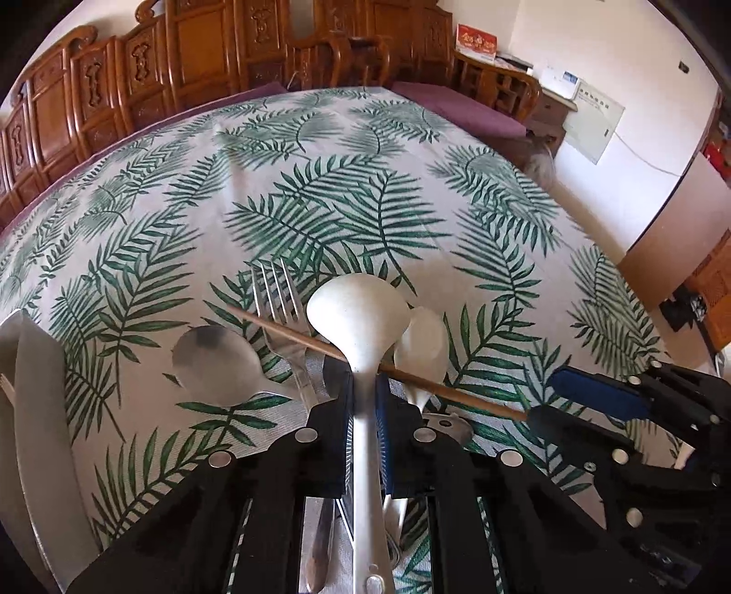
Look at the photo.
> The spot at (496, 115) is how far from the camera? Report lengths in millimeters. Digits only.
790
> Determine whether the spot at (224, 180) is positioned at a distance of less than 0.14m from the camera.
no
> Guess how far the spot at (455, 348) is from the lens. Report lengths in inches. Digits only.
6
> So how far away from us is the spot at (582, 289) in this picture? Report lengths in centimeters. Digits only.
20
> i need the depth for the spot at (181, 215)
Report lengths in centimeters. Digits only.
20
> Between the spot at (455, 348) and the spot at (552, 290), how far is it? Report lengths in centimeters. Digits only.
12
